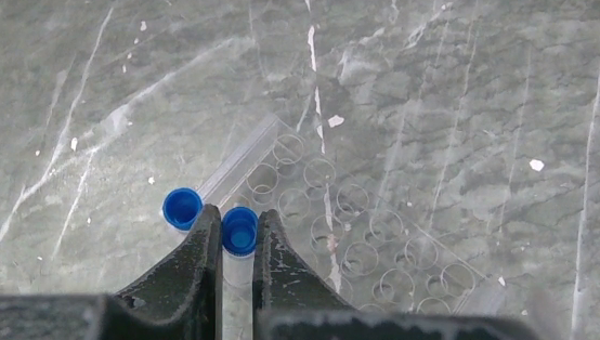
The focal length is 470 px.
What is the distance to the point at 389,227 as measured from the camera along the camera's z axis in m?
0.246

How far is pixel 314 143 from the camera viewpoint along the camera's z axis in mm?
258

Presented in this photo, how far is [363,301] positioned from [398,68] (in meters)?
0.134

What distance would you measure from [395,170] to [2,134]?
216 millimetres

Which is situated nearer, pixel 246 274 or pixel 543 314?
pixel 246 274

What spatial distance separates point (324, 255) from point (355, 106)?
0.281 ft

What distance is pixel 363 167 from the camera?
0.839ft

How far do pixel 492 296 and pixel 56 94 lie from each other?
0.256 m

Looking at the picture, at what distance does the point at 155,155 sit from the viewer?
248 mm

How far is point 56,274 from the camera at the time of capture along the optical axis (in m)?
0.224

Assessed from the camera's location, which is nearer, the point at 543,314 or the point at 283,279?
the point at 283,279

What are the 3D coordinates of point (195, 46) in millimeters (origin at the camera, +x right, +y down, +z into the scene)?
(-62, -73, 272)

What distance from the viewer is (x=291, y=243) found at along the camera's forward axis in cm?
23.9

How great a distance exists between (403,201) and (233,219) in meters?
0.139

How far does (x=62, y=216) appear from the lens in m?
0.233

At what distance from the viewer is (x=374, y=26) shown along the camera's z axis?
0.286 meters

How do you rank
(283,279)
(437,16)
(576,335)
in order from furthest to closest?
(437,16) > (576,335) > (283,279)

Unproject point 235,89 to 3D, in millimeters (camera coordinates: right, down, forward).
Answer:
(-37, -46, 265)

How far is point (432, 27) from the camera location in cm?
28.8

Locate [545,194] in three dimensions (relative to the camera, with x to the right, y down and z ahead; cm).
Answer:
(13.0, 1.3, 25.9)

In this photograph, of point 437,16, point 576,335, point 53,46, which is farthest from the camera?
point 437,16

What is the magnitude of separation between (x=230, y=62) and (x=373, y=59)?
0.084 m

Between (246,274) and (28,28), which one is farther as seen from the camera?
(28,28)
